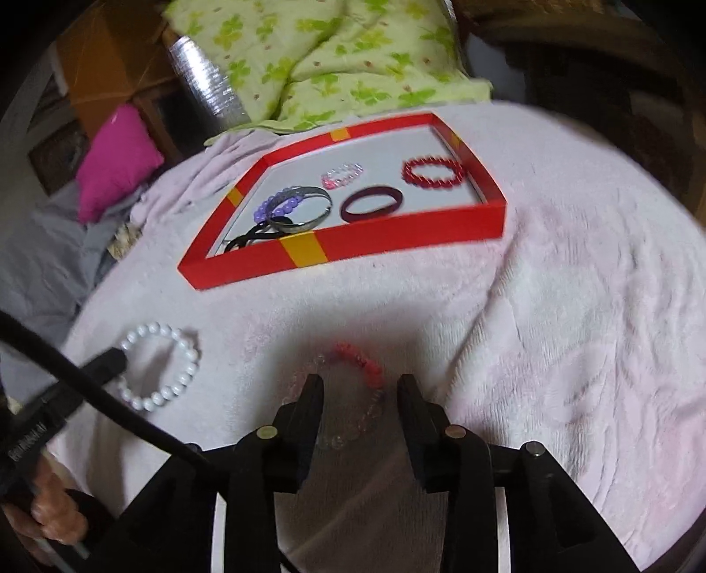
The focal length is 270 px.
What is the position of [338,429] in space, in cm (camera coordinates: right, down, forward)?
(-0.9, 5.6, 11.9)

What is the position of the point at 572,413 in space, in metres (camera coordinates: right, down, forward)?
(0.098, 0.047, 0.088)

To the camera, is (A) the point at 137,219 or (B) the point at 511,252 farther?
(A) the point at 137,219

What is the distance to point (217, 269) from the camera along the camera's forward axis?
7.85 inches

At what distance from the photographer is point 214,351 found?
0.570 feet

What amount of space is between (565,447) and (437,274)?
120 mm

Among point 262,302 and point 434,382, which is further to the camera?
point 262,302

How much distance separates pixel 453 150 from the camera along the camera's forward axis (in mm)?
242

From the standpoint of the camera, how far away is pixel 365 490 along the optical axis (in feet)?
0.33

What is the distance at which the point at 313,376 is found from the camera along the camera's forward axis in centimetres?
11.7

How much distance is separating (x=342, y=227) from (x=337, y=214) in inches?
2.42

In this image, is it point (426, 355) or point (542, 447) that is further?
point (426, 355)

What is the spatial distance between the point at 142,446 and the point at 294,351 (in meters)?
0.16

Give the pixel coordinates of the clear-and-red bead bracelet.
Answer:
[359,362]

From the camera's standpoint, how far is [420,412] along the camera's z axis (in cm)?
8.7

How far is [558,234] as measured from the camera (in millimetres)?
155

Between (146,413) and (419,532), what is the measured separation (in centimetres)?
21.3

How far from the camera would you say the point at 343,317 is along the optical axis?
6.22 inches
